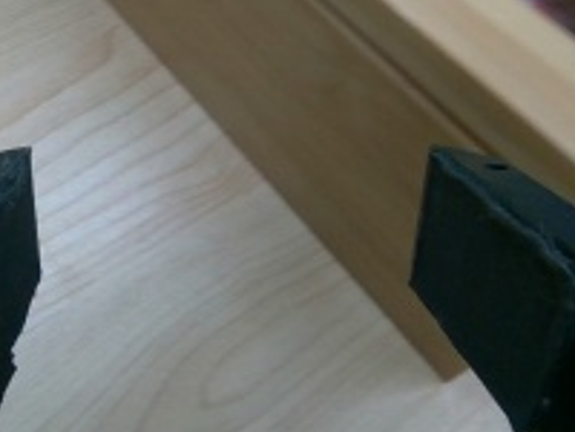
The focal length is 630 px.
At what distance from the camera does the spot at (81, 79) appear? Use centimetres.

21.0

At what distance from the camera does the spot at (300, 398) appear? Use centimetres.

17.2

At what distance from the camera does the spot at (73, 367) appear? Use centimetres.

16.4

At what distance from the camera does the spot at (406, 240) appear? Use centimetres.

16.1

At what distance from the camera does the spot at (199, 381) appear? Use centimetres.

16.8

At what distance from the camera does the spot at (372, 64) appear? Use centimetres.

13.9

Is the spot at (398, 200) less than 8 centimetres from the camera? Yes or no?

no

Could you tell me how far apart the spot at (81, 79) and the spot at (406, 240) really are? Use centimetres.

12.5

